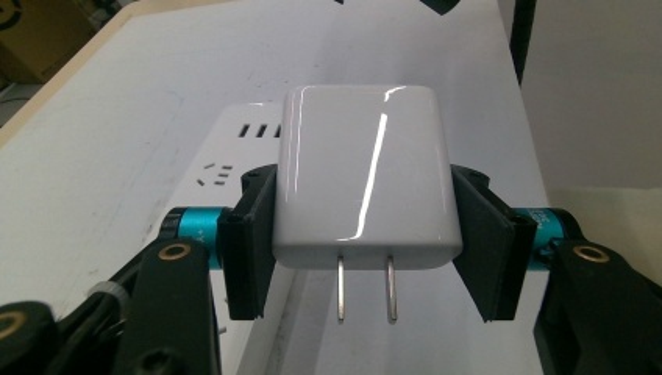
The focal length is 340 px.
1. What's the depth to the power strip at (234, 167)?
Estimated at 223 millimeters.
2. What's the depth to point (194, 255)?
Estimated at 69 millimeters.
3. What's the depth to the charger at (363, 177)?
Estimated at 94 millimeters.
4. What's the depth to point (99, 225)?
Estimated at 260 millimeters.
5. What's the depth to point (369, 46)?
Estimated at 334 millimeters.
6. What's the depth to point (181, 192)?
Estimated at 219 millimeters.
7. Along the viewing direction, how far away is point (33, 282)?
240 millimeters.
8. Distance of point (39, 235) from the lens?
Looks like 268 millimeters.
